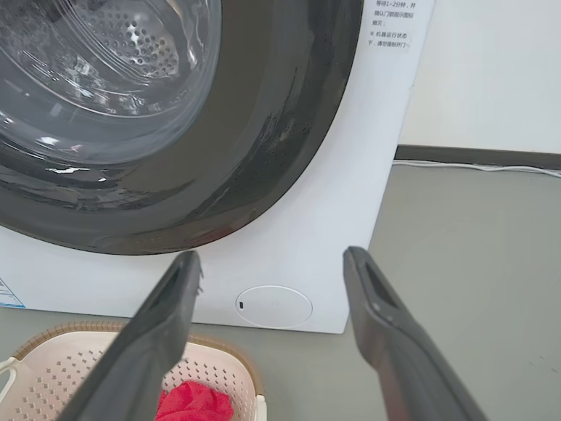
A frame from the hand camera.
Would the basket at [56, 374] be farther from the viewpoint than point [144, 60]? (yes/no)
yes
Which is further off, point [289, 419] or point [557, 127]? Reply in plain English.
Looking at point [289, 419] and point [557, 127], the one further back is point [557, 127].
Identify whichever of point [369, 17] and point [40, 366] lies farther from the camera. Reply in plain English.
Of point [369, 17] and point [40, 366], the camera is farther from point [40, 366].
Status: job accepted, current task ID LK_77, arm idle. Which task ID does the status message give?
The task ID is LK_77.
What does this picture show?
It shows a gripper in front of a white washing machine, with a laundry basket holding a red cloth on the floor.
From where this photo was taken, how far away is point [222, 35]? Reply in plain English.
The picture puts point [222, 35] at a depth of 24 cm.
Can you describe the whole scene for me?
A white front-loading washing machine with a large dark round door stands on a grey floor. In front of it, at the lower left, is a light pink basket with a tan rim and a red cloth inside. Two dark gripper fingers reach into view from the bottom.
